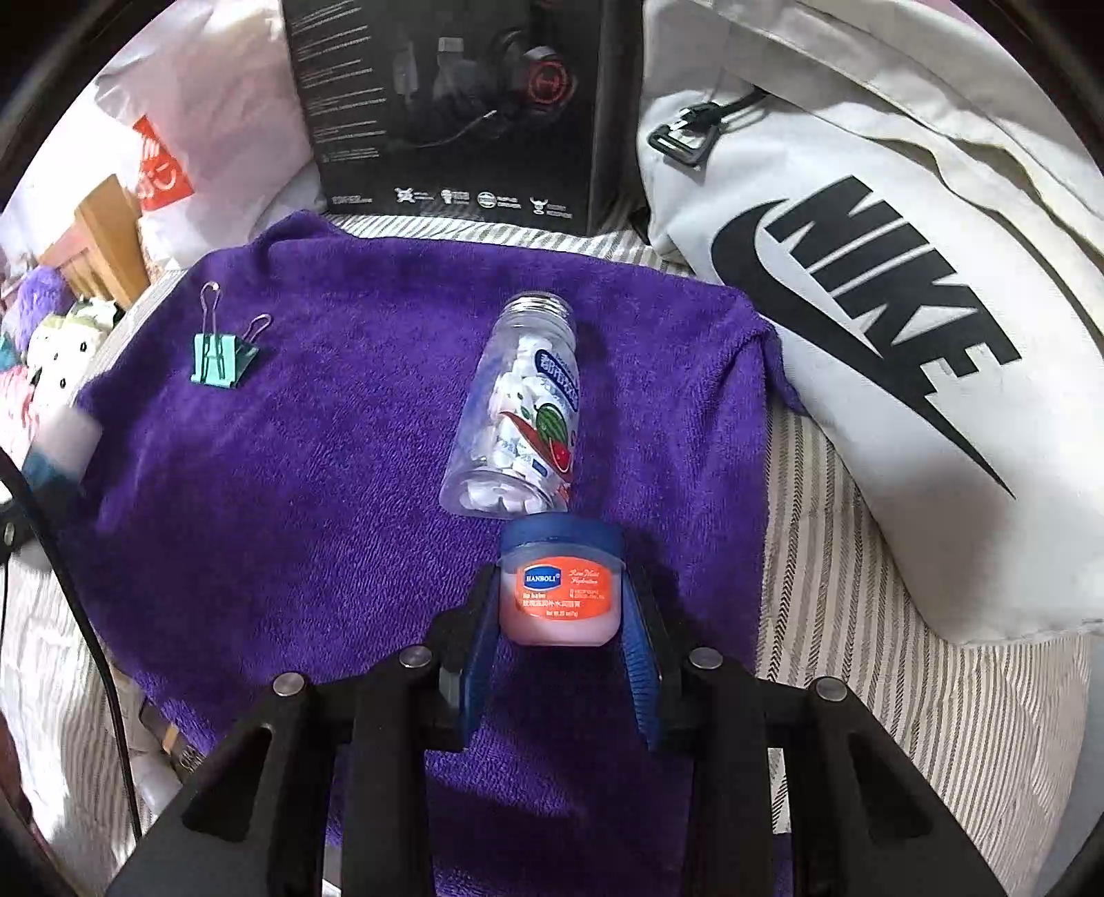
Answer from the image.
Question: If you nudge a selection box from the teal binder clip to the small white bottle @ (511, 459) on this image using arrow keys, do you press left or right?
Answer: right

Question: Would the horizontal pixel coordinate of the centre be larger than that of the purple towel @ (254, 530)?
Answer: yes

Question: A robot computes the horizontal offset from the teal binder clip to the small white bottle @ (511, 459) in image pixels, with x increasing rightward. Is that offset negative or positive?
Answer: positive

